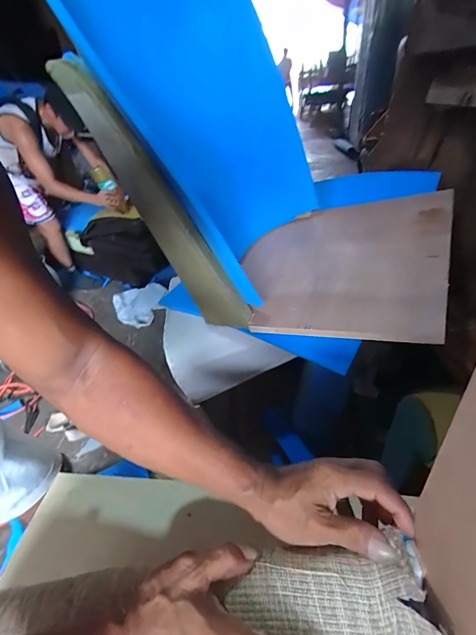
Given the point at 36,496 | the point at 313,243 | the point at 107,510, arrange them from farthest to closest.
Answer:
the point at 313,243, the point at 36,496, the point at 107,510

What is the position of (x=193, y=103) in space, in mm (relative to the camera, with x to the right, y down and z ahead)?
(-133, -644, 963)

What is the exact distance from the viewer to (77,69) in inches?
18.49

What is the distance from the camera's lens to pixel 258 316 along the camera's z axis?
0.71 m

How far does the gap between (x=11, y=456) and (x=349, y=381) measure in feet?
2.71

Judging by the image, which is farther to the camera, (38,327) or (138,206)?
(138,206)

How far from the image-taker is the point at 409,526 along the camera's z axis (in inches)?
10.61

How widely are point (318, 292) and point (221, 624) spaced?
1.789ft

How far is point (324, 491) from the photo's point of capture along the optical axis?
28.9cm

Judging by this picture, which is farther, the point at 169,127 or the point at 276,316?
the point at 169,127

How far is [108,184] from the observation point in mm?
1784

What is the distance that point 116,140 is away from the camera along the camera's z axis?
518 millimetres

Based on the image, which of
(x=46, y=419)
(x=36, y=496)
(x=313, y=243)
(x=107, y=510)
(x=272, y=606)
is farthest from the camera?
(x=46, y=419)

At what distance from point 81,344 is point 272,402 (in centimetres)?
82.8

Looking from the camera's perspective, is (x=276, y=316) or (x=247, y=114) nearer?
(x=276, y=316)

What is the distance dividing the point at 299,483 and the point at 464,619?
137mm

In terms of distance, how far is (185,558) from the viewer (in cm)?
26.8

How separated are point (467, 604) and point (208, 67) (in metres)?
1.08

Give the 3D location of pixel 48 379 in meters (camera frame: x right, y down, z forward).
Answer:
(-0.178, 0.058, 0.300)

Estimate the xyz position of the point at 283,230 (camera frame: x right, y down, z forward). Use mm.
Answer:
(137, -262, 967)

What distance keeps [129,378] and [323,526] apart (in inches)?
8.84

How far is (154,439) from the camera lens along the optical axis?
32.0 cm

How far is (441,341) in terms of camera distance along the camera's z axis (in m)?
0.49
